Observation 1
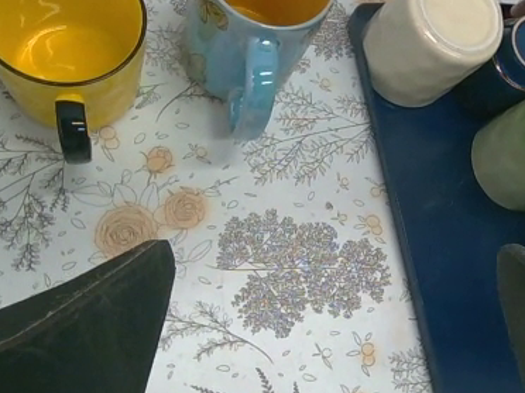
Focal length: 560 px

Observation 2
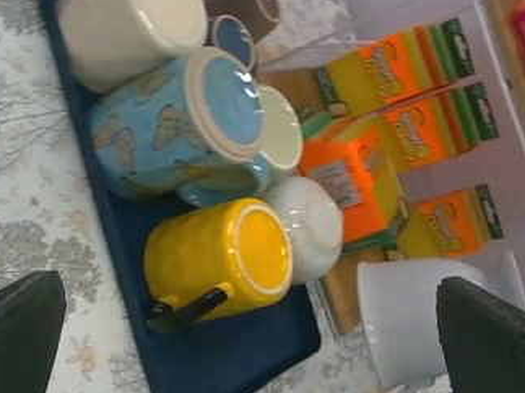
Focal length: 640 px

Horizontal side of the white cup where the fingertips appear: left
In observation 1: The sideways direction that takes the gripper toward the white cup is right.
